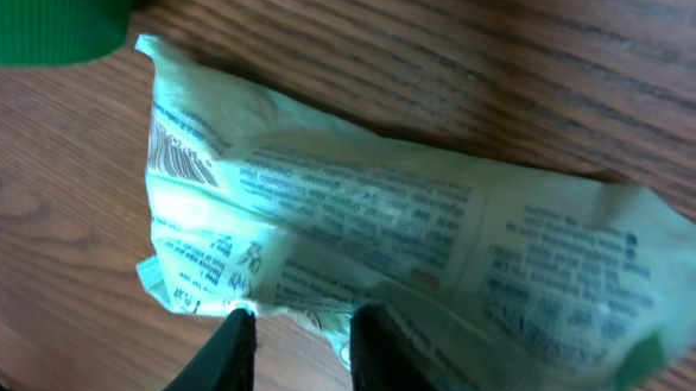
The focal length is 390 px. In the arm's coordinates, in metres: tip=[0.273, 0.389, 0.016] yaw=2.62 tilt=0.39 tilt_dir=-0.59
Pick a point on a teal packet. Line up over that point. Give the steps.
Teal packet: pixel (523, 263)
Going straight down, the gripper lands at: (314, 326)
Gap right in the picture ≈ 0.043 m
Gap up in the picture ≈ 0.026 m
Picture right, in the arm's axes = (cos(yaw), sin(yaw)) = (cos(2.62), sin(2.62)) = (-0.867, 0.498)
Picture up, in the arm's axes = (-sin(yaw), cos(yaw)) = (-0.498, -0.867)
Move = gap right · picture right + gap up · picture up = 0.043 · (-0.867, 0.498) + 0.026 · (-0.498, -0.867) = (-0.050, -0.001) m
Goal = tip + move = (0.273, 0.389) + (-0.050, -0.001) = (0.223, 0.388) m
Distance to move = √((-0.050)² + (-0.001)²) = 0.050 m
Lined up to begin with (within 0.02 m)? 0.050 ≥ 0.02, so no
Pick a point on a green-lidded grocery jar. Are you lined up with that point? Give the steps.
Green-lidded grocery jar: pixel (13, 20)
Going straight down, the gripper lands at: (314, 326)
Gap right in the picture ≈ -0.050 m
Gap up in the picture ≈ 0.071 m
Picture right, in the arm's axes = (cos(yaw), sin(yaw)) = (cos(2.62), sin(2.62)) = (-0.867, 0.498)
Picture up, in the arm's axes = (-sin(yaw), cos(yaw)) = (-0.498, -0.867)
Move = gap right · picture right + gap up · picture up = -0.050 · (-0.867, 0.498) + 0.071 · (-0.498, -0.867) = (0.008, -0.086) m
Goal = tip + move = (0.273, 0.389) + (0.008, -0.086) = (0.281, 0.303) m
Distance to move = √(0.008² + (-0.086)²) = 0.086 m
Lined up (within 0.02 m)? 0.086 ≥ 0.02, so no
